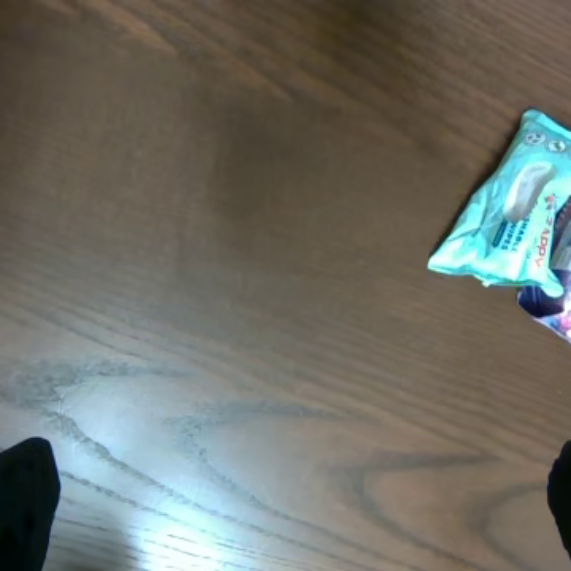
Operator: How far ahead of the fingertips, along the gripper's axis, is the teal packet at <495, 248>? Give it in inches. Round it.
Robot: 9
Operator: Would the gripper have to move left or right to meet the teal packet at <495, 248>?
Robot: right
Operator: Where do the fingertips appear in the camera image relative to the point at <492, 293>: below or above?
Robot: below
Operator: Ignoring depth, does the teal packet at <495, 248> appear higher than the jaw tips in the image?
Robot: yes
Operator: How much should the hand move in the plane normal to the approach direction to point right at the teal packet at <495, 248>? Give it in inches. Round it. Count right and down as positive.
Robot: 5, 2
